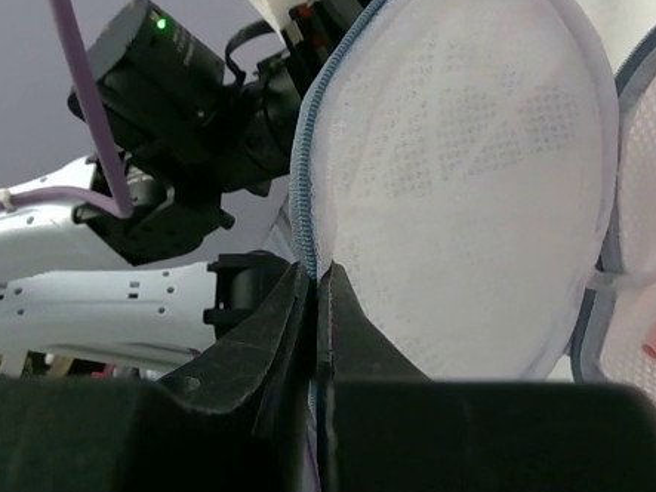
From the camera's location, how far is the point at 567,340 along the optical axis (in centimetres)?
22.9

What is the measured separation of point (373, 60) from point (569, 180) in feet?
0.333

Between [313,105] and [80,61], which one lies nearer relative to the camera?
[313,105]

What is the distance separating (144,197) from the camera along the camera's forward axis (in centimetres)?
34.5

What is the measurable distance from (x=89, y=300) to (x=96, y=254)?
10.1 cm

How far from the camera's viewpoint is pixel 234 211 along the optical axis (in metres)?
0.816

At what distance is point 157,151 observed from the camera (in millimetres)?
317

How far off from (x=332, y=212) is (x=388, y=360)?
70 millimetres

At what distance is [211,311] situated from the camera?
0.471 metres

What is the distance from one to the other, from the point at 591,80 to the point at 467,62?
5.9 centimetres

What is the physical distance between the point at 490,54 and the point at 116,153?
0.214 metres

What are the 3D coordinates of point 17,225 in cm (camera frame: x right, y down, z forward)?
(-19.8, -1.3, 37.2)

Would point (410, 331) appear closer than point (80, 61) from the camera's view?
Yes

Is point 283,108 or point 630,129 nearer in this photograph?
point 630,129

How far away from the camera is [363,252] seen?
163mm

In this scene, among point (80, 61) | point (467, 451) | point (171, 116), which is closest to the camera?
point (467, 451)

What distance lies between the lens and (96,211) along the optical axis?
13.96 inches

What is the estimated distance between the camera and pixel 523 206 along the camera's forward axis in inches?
7.96

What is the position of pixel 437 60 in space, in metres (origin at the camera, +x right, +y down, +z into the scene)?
(0.032, -0.054, 0.165)

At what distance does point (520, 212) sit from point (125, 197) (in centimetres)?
22.6

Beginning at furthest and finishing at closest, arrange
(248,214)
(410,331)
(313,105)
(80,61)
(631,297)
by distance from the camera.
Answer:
(248,214)
(80,61)
(631,297)
(410,331)
(313,105)

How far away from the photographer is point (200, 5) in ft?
2.191

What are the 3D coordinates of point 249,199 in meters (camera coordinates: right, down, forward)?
(-0.110, -0.066, 0.813)
